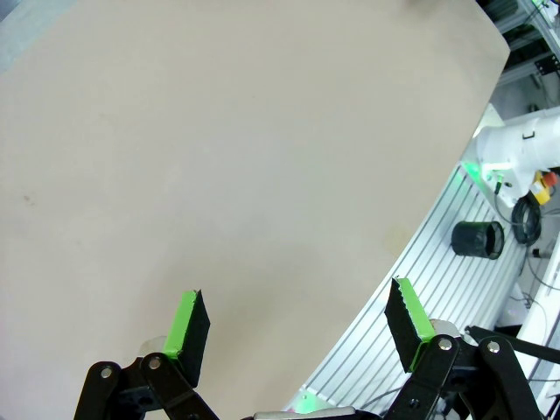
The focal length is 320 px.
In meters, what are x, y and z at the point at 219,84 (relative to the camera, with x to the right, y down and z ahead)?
(-0.077, -0.164, 0.374)

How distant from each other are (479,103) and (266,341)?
567 mm

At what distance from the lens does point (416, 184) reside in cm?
45.1

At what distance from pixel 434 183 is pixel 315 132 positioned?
21.3 cm

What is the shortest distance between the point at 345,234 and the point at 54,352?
41.8cm

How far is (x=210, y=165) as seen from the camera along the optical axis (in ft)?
1.212

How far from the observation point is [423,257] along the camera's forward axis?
0.621 m

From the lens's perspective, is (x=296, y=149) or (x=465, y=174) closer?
(x=296, y=149)

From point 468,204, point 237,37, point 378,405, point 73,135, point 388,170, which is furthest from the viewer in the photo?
point 468,204

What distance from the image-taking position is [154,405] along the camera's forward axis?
0.089m

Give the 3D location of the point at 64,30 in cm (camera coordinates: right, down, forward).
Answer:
(-30.0, -25.7, 31.3)

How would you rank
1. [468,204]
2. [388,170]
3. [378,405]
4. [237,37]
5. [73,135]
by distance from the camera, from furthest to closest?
[468,204] > [378,405] > [388,170] > [237,37] > [73,135]

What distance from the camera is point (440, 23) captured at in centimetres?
48.8

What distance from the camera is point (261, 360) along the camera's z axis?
1.244ft

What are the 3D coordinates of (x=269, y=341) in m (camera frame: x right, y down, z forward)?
(-0.014, 0.162, 0.383)

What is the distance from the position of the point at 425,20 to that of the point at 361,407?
78.3 centimetres

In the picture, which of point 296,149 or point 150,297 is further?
point 296,149

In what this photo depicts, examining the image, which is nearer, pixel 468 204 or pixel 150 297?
pixel 150 297

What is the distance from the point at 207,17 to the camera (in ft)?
1.214

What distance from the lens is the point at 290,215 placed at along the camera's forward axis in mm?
395

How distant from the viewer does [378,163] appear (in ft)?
1.418

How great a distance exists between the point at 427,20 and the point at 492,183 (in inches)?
16.78

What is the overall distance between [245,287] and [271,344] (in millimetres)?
84
